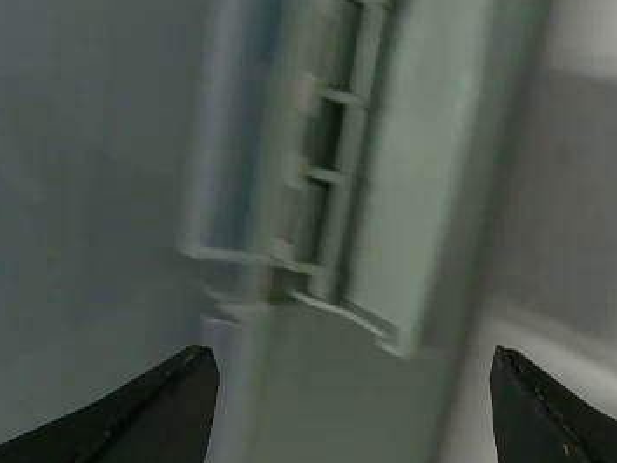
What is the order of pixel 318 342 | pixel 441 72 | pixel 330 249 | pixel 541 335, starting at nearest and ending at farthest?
1. pixel 441 72
2. pixel 330 249
3. pixel 318 342
4. pixel 541 335

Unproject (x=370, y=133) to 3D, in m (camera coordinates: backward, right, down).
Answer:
(-0.172, 0.016, -0.024)

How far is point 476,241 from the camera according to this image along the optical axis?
0.857ft

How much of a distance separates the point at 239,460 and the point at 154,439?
0.088 metres

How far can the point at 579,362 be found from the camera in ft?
0.732

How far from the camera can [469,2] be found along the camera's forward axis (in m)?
0.149

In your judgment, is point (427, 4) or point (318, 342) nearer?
point (427, 4)

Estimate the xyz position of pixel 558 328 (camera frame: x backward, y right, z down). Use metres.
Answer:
(-0.230, 0.088, 0.034)

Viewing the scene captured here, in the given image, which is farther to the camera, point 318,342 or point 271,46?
point 318,342

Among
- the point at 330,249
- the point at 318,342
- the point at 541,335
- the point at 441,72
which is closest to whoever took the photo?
the point at 441,72

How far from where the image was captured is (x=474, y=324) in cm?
26.0

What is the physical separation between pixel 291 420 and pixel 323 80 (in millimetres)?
98

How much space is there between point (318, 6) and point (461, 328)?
139 mm

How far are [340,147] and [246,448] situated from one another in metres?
0.088

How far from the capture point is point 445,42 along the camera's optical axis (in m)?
0.154

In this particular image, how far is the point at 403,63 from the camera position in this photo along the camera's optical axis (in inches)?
6.47

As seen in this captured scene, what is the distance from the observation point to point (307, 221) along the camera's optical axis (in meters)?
0.180

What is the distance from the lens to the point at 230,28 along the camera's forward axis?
0.167 meters

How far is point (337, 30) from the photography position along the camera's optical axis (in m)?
0.172

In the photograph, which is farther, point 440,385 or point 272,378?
point 440,385

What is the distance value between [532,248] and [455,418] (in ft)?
0.250

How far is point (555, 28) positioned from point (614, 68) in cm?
3.0

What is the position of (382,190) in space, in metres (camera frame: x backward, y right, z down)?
(-0.167, 0.018, -0.010)
